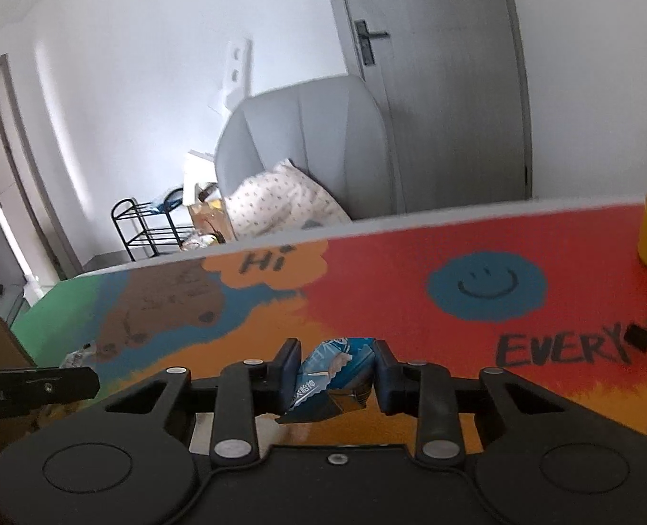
Distance of the spot at (341, 210) from the lens?
A) 1.57 m B) 0.51 m C) 0.89 m
C
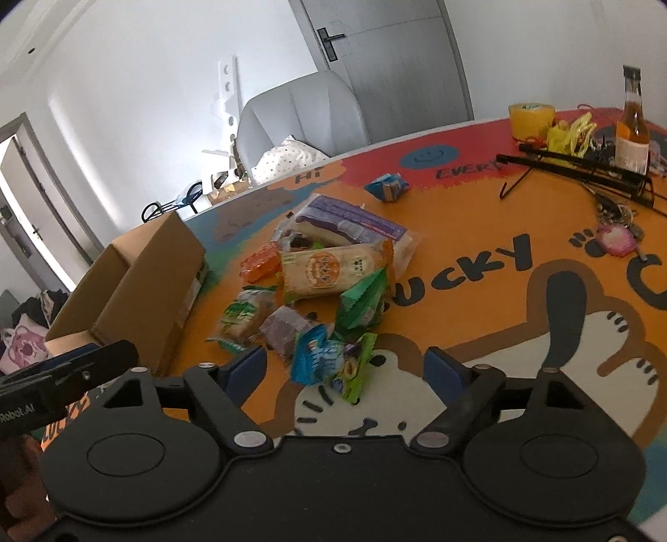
Distance of the spot at (112, 230) from the lens?
A) 5.26 m B) 2.42 m
B
